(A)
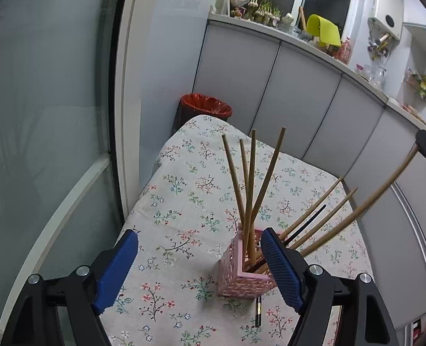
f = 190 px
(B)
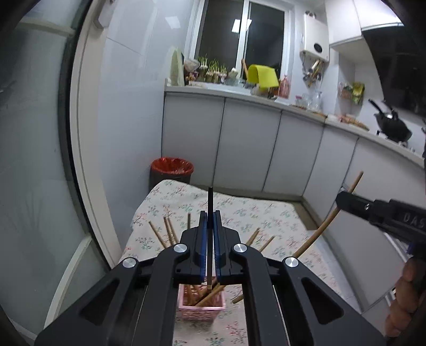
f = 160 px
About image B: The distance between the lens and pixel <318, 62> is 112.5 cm.
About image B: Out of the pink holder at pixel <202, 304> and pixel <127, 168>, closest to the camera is the pink holder at pixel <202, 304>.
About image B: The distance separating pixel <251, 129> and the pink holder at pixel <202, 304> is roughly 102.9 cm.
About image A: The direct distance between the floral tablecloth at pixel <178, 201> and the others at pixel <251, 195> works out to 18.7 cm.
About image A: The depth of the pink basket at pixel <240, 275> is 18.7 cm.
